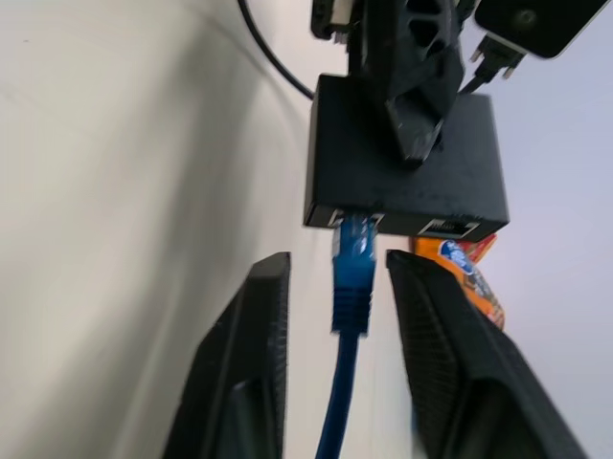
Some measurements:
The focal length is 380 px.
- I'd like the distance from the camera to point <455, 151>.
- about 4.4in
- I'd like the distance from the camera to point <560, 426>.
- about 2.3in
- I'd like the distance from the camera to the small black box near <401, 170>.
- about 4.2in
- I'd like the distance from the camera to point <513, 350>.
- about 2.5in
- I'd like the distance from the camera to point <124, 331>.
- about 4.9in
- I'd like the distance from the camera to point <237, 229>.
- about 7.8in
